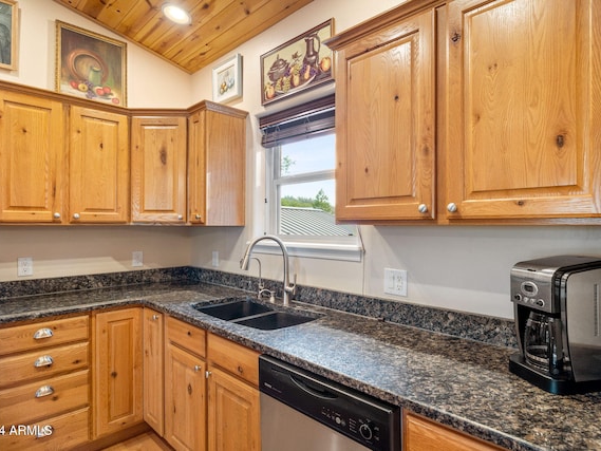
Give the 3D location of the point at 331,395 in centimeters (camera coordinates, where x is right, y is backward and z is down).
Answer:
(10, -112, 54)

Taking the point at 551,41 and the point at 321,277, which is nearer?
the point at 551,41

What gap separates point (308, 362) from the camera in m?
1.20

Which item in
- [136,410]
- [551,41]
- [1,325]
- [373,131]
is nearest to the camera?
[551,41]

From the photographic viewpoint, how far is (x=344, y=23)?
189 centimetres

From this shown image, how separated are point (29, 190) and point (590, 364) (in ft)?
9.00

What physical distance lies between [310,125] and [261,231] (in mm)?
796

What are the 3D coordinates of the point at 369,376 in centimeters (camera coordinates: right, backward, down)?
(21, -106, 46)

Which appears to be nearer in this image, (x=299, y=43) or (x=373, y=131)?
(x=373, y=131)

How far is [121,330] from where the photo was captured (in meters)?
2.23

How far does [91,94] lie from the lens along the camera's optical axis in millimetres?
2620

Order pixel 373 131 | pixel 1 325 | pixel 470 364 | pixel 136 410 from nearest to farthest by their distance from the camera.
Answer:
pixel 470 364 < pixel 373 131 < pixel 1 325 < pixel 136 410

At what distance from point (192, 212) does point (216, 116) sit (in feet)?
2.22

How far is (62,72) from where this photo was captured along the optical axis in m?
2.51

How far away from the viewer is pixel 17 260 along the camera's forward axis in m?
2.38

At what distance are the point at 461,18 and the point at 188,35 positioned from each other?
6.95 feet

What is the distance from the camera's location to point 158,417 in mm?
2147

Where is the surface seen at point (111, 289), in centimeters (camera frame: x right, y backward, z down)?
(-137, -264, 47)

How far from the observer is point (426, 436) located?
0.91 meters

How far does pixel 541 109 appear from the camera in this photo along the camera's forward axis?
0.96 meters

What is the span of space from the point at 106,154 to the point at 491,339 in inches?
98.6

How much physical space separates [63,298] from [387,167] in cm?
220
